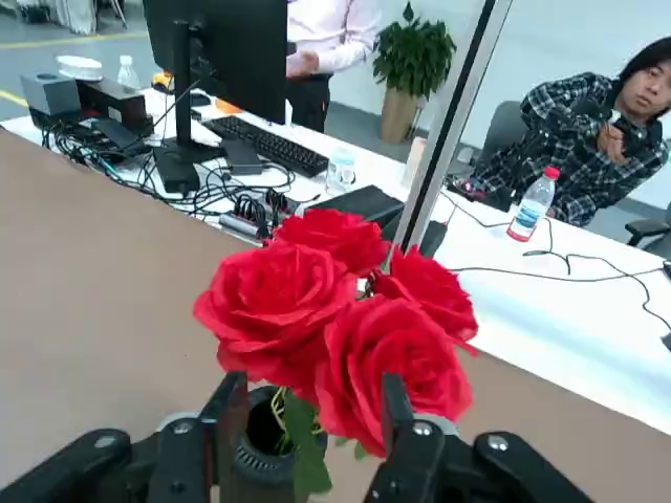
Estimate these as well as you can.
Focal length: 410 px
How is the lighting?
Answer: Bright and even indoors
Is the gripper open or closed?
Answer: The gripper is open, with its two fingers apart.
Check whether the distance from the camera to the roses at (336, 314) exceeds 30 cm. Return a boolean.
Answer: false
Give me the depth of the point at (434, 328). Tell me briefly.
Answer: About 20.3 cm.
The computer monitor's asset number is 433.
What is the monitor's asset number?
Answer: The monitor's asset number is 433.
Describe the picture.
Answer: A black gripper reaches toward red roses in a dark vase on a brown surface, with a cluttered office desk and two people behind.
